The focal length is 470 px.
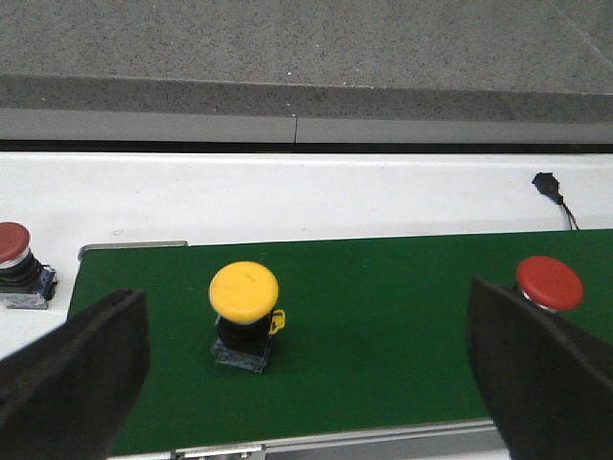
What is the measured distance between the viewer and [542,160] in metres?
0.585

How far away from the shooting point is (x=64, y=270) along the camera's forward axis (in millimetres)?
426

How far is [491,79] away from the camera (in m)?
0.521

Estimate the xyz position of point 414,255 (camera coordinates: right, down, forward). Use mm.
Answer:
(87, 38, 382)

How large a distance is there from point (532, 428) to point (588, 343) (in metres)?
0.018

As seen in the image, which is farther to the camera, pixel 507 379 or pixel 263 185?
pixel 263 185

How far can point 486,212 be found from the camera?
515 mm

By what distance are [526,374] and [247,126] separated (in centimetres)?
47.3

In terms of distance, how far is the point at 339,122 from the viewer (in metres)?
0.538

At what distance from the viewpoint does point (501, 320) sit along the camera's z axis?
0.094m

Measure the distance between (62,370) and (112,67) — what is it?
46.3cm

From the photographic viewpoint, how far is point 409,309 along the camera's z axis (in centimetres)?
34.8

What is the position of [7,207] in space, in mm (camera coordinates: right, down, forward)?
(-297, -1, 468)

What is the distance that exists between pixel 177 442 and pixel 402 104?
1.268 feet

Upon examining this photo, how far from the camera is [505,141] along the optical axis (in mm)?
587

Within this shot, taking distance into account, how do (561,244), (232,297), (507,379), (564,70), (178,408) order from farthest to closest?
(564,70), (561,244), (178,408), (232,297), (507,379)

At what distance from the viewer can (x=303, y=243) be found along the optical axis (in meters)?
0.380

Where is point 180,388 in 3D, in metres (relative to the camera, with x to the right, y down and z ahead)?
(-0.079, 0.112, 0.295)

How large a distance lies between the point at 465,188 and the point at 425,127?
85mm

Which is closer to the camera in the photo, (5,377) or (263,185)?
(5,377)

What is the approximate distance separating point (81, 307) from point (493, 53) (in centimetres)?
50.9

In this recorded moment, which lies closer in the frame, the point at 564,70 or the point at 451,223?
the point at 451,223

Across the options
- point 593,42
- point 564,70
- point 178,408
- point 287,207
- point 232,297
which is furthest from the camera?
point 593,42
